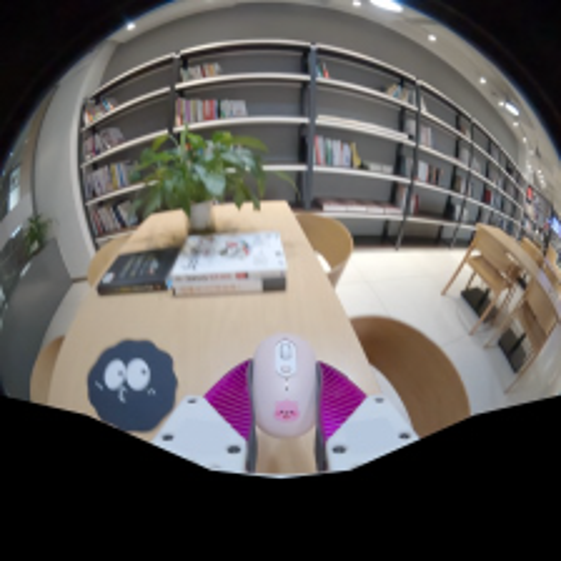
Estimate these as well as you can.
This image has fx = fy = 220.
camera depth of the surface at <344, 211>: 190 cm.
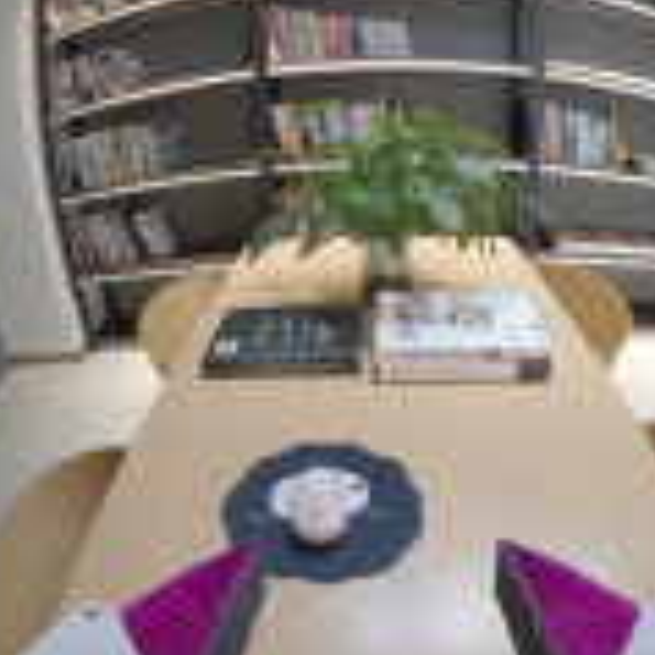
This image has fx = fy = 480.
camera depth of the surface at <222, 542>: 47 cm.
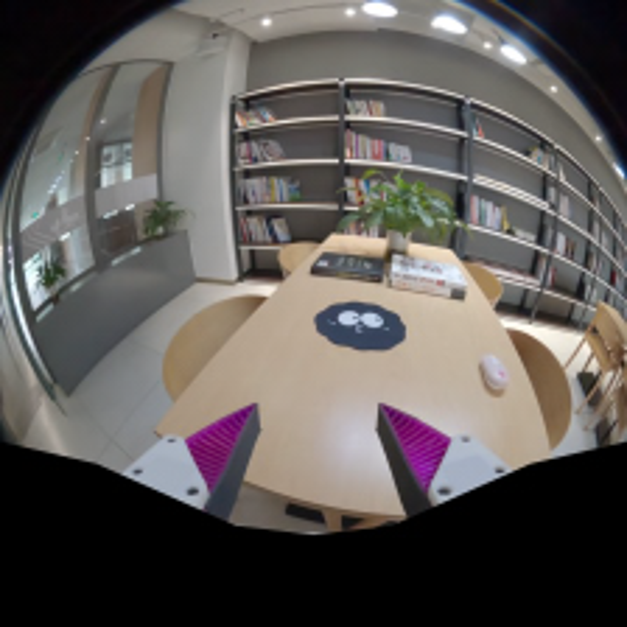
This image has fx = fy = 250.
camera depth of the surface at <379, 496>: 24 cm.
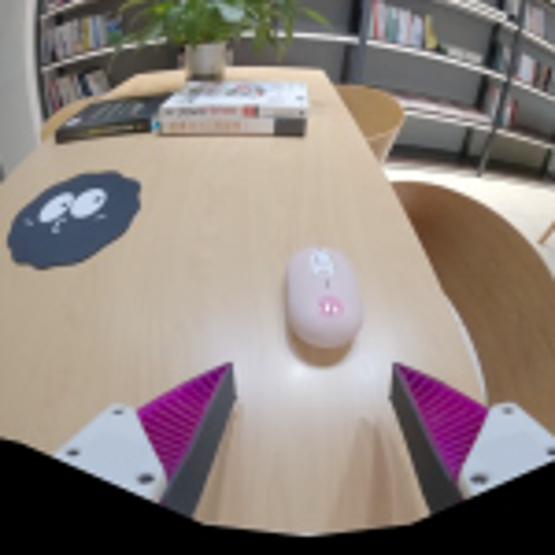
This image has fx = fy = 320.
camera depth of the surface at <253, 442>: 20 cm.
